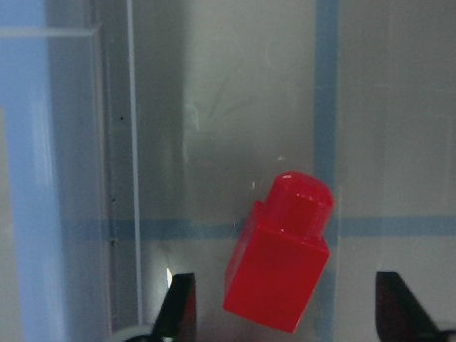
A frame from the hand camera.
Query: For the TCP to reach the red block located at (280, 256), what translation is needed in the TCP frame in mm? Positive means right and down and forward.
Result: [-1, -8, +14]
